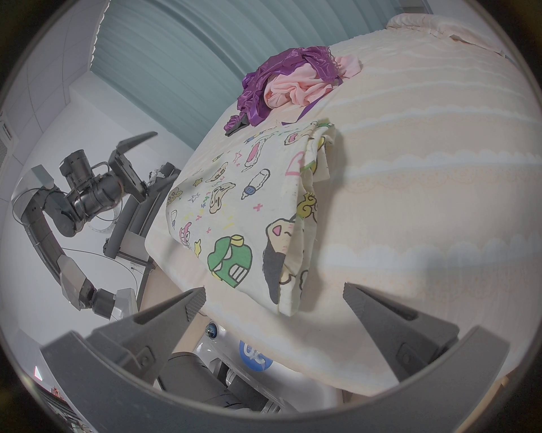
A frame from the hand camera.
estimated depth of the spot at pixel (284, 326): 95 mm
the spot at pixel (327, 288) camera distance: 91 mm
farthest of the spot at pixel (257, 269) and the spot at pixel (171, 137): The spot at pixel (171, 137)
